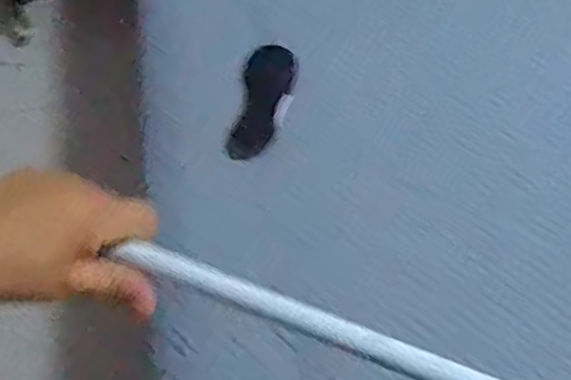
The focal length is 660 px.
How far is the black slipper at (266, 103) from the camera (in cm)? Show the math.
Edges: (277, 44), (248, 160)
True size parallel to the image plane: about 18.6 cm
Apparent size = sqrt((277 - 248)^2 + (160 - 44)^2) = 120 px
Depth = focal length * true size / apparent size = 660 * 18.6 / 120 = 102.3 cm
